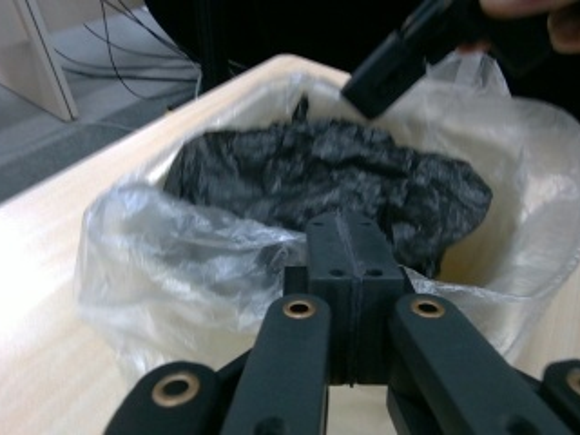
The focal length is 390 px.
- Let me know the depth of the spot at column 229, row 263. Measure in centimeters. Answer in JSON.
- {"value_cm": 14.3}
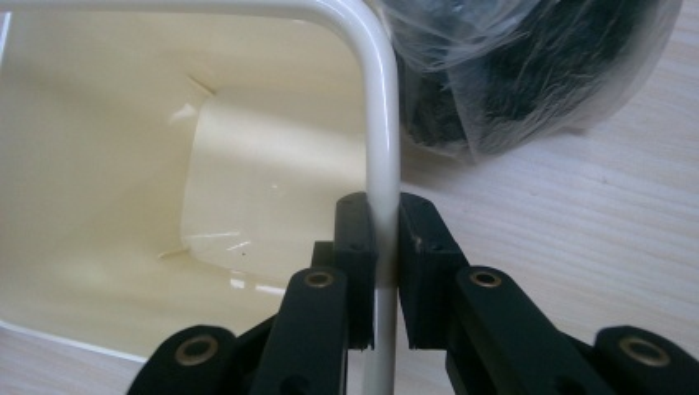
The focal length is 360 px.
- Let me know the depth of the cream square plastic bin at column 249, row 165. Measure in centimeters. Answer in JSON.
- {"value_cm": 27.7}
